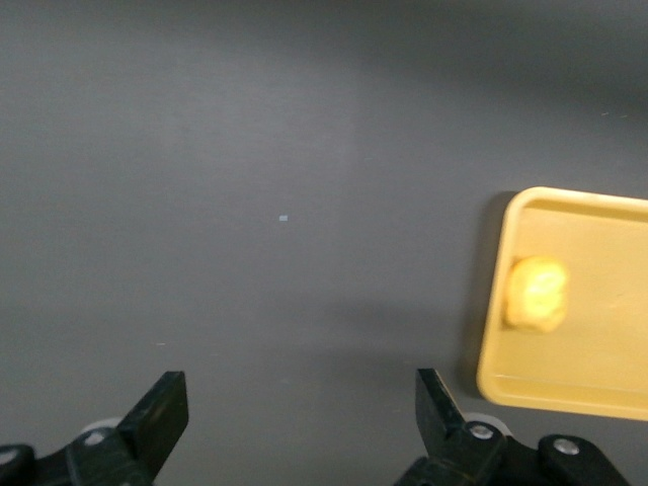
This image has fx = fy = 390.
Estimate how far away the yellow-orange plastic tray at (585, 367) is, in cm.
47.2
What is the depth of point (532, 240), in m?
0.477
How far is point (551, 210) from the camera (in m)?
0.474
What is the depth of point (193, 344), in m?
0.489
